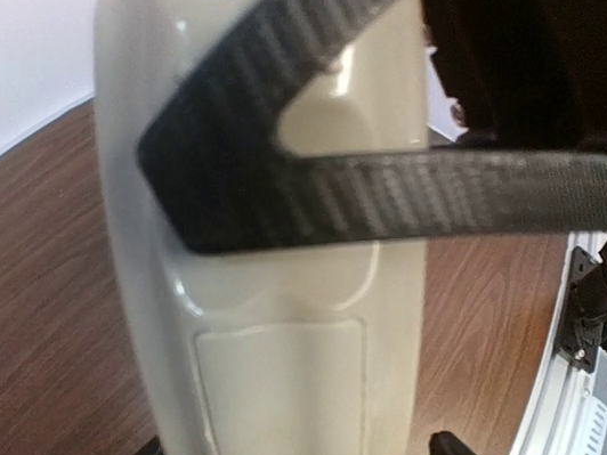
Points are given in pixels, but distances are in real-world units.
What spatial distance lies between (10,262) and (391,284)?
0.425 m

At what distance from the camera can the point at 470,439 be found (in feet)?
0.971

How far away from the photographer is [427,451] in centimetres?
28.6

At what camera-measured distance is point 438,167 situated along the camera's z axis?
38 mm

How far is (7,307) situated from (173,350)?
1.237 feet

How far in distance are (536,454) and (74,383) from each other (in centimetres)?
44.6

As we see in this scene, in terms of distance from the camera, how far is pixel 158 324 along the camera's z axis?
46 millimetres

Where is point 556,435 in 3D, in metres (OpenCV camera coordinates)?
(0.269, 0.214, 0.303)

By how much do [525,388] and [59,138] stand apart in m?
0.650

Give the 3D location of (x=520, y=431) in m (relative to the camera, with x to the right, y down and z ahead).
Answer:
(0.220, 0.201, 0.305)

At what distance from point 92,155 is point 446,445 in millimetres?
492

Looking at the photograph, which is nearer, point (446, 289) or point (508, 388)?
point (508, 388)

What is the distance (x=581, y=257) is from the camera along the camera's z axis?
45.9 cm

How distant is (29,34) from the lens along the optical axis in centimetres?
39.5

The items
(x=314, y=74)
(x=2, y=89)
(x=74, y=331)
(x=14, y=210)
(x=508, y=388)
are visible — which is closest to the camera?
(x=314, y=74)

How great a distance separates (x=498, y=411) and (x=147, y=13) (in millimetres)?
406

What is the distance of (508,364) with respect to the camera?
35.0 cm

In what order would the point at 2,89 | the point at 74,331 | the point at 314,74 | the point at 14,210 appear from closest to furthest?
the point at 314,74
the point at 74,331
the point at 14,210
the point at 2,89

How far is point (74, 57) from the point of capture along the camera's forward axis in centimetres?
48.1

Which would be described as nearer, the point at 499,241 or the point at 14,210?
the point at 14,210

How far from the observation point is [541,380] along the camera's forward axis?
0.343 m

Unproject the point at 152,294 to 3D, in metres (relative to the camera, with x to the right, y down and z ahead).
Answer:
(-0.019, 0.008, 0.045)

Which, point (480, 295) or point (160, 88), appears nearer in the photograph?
point (160, 88)
